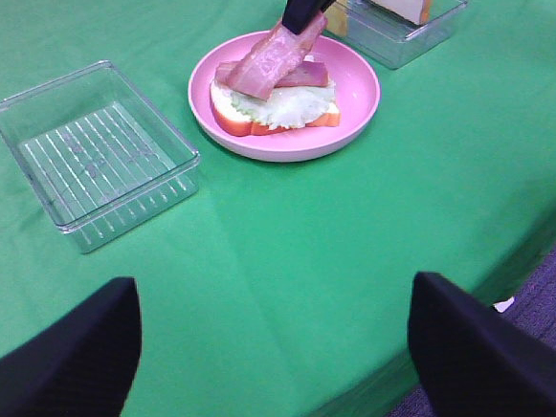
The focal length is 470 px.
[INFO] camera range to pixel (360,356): 14.5 in
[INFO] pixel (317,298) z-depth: 15.5 in
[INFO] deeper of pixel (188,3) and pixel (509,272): pixel (188,3)
